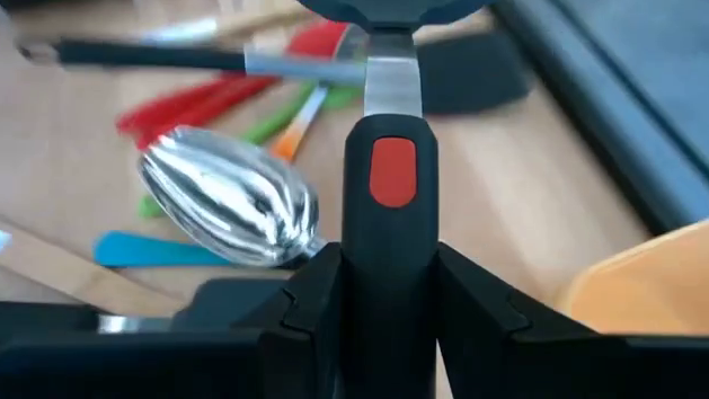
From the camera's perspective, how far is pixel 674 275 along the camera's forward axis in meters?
0.232

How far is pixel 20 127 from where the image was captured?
0.266 meters

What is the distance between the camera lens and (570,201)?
27.5cm

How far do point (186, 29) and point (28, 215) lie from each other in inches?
7.33

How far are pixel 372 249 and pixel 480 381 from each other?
3.8 cm

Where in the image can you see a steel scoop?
(230, 210)

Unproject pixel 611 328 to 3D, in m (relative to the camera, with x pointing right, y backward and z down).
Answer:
(0.166, -0.235, 0.083)

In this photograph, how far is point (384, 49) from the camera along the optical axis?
0.415 feet

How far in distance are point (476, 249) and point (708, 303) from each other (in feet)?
0.459

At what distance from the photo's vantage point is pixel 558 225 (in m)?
0.266

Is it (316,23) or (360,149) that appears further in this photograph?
(316,23)

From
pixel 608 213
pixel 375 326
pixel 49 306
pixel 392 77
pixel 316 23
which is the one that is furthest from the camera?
pixel 316 23

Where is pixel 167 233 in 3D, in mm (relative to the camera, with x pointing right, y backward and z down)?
(-124, -242, 23)

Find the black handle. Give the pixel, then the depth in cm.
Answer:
[382, 239], 9.4 cm

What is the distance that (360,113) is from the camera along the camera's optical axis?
294mm

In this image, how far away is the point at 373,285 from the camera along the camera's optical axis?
0.091 m

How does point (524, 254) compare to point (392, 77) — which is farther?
point (524, 254)

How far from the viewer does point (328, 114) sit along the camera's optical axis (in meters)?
0.291

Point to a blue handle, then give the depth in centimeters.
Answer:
[152, 249], 23.4 centimeters

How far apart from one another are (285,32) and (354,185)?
0.276 m
